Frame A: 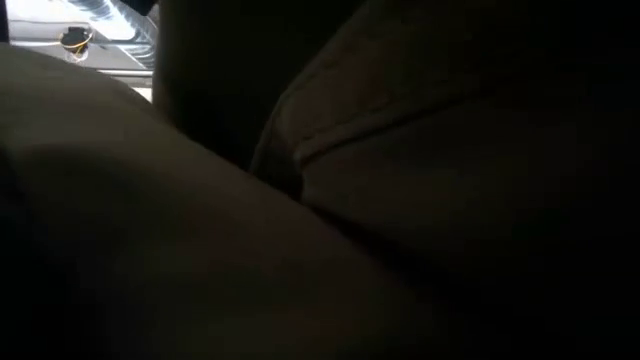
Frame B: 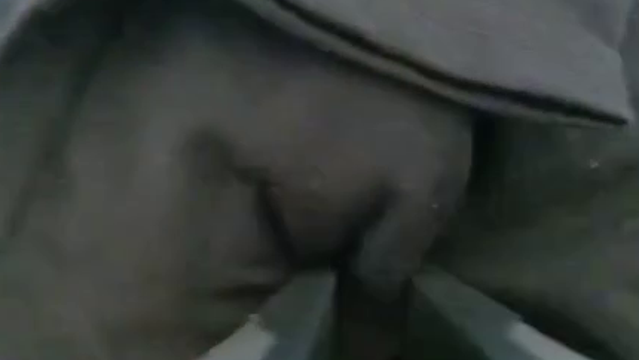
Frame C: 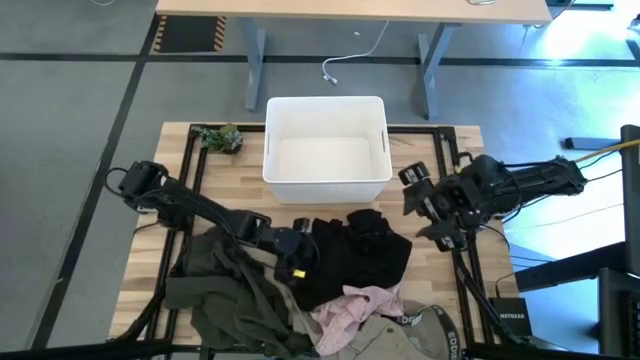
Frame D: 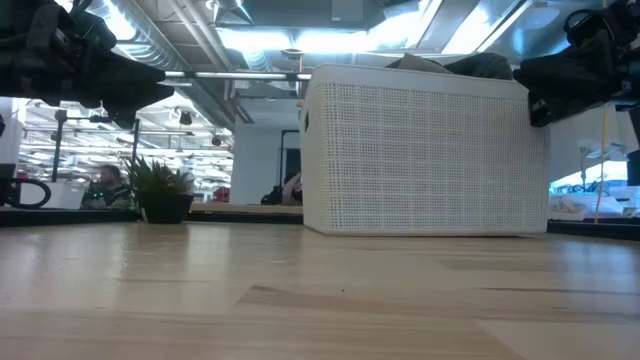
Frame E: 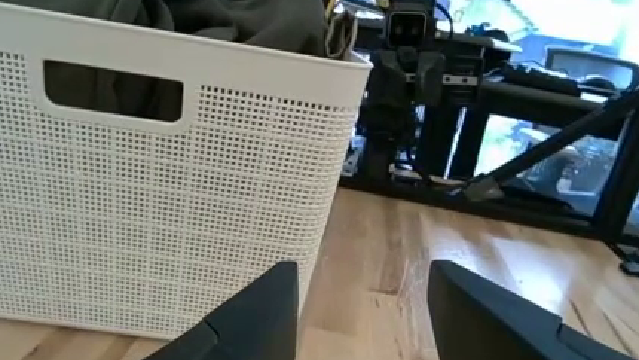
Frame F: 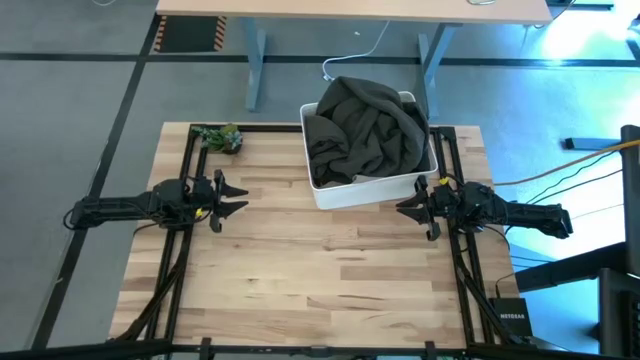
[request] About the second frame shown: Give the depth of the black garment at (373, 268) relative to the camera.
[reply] 9.3 centimetres
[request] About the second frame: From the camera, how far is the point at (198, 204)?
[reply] 9.5 centimetres
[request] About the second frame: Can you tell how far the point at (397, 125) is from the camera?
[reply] 8.9 centimetres
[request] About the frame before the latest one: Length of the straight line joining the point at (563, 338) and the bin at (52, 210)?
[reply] 30.8 centimetres
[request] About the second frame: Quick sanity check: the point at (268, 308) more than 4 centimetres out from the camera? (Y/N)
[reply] Y
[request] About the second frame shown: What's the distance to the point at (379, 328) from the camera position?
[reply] 9.7 centimetres
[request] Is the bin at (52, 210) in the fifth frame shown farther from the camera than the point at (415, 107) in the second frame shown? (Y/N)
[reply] Y
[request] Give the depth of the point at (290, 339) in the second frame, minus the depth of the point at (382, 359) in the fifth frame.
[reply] -31.4 centimetres
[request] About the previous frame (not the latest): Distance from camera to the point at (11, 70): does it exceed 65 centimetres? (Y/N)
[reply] N
